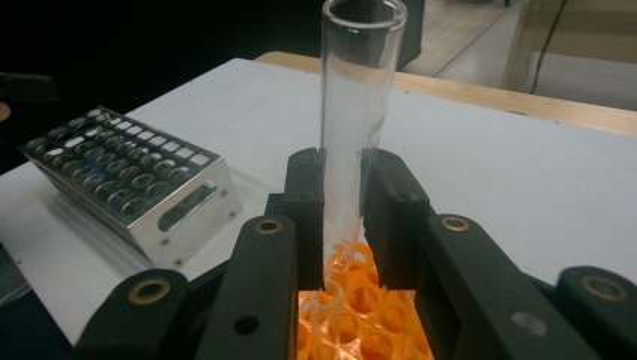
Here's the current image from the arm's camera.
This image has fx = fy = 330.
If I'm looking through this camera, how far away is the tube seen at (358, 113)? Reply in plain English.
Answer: Approximately 7.4 cm.
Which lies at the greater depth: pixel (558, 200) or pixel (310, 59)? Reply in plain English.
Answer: Pixel (310, 59).
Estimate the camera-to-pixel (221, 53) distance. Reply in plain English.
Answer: 102.0 cm.
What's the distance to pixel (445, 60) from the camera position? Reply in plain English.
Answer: Its depth is about 218.0 cm.
